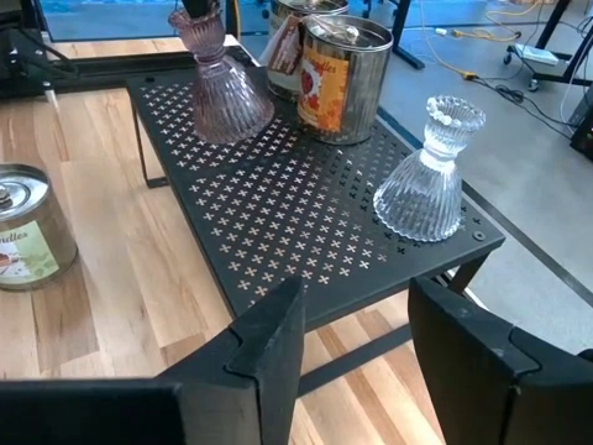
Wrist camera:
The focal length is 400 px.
- nearest to cam (pixel (577, 97)|pixel (430, 380)): pixel (430, 380)
- estimated depth of pixel (335, 297): 246 millimeters
- viewer distance to pixel (538, 256): 1660 millimeters
- distance between pixel (78, 268) and pixel (246, 218): 217 millimeters
- depth at pixel (78, 268): 403 millimeters
- deeper of pixel (116, 272) and pixel (246, 218): pixel (116, 272)
- est. distance pixel (430, 380) to pixel (577, 97): 3590 millimeters
